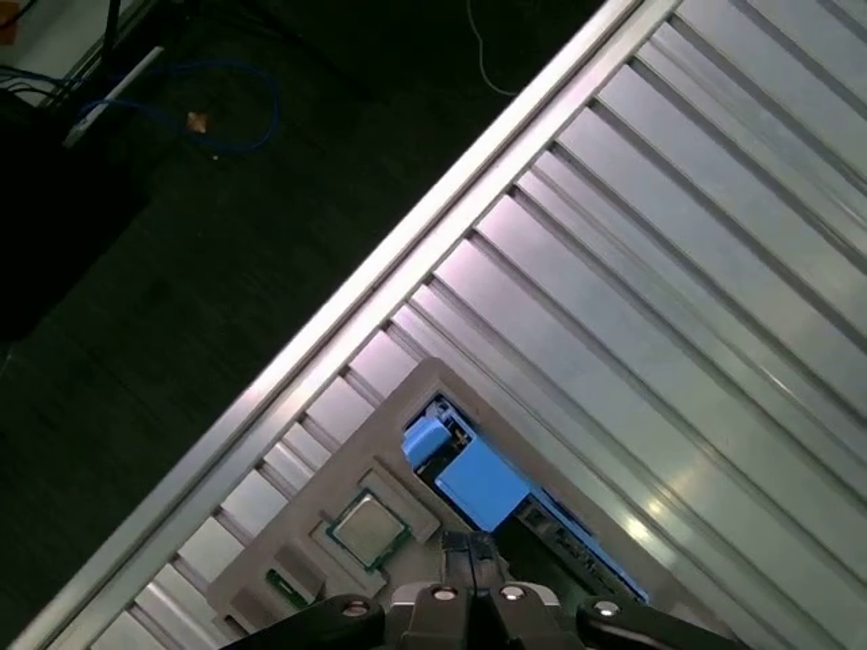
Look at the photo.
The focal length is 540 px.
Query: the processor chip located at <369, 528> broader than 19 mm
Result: yes
